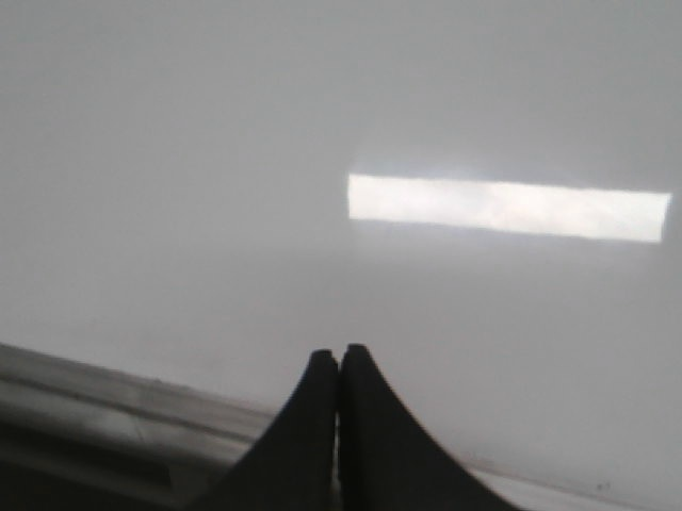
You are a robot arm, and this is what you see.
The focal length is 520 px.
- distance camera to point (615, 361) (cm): 16.5
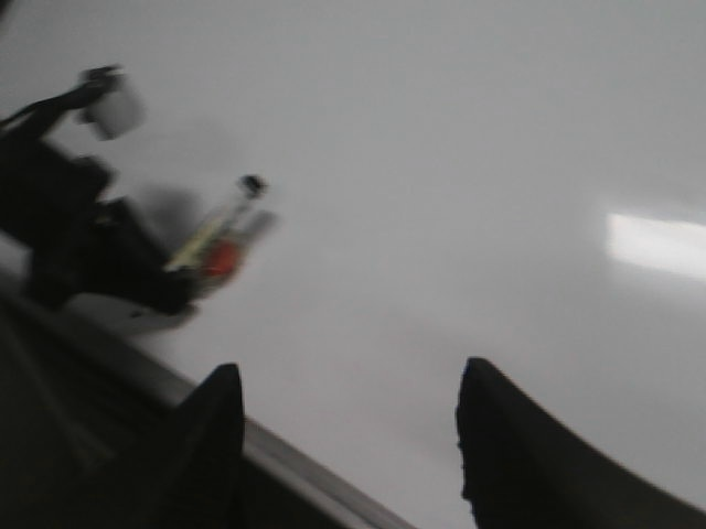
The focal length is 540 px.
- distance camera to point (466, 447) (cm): 10.9
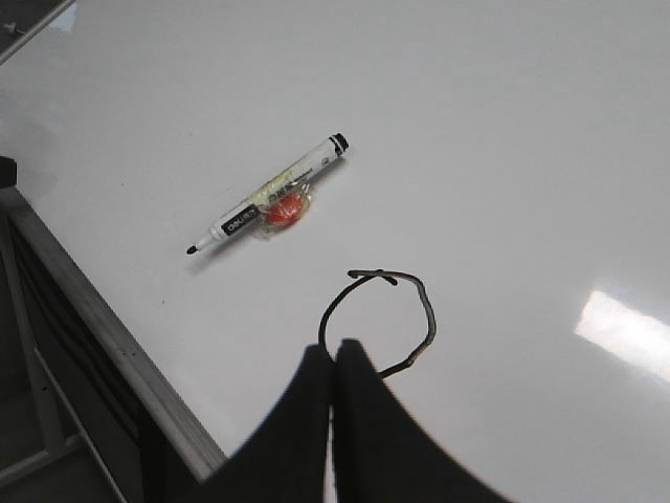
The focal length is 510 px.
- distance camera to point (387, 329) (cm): 31.4
